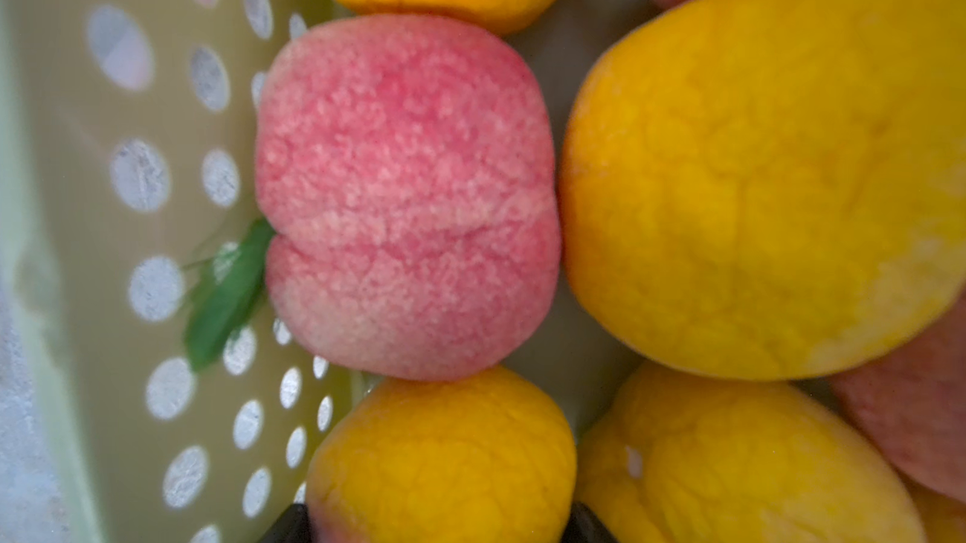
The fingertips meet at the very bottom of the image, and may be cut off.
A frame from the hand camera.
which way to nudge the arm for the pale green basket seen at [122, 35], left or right Left.
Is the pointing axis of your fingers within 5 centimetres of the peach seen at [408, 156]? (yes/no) No.
